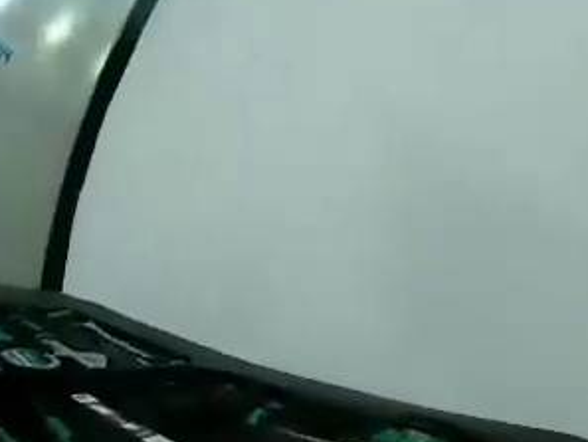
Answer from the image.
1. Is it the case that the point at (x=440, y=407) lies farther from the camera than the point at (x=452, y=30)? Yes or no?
No.
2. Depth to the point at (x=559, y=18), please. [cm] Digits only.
58.1
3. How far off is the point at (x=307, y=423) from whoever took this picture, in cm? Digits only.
30.3
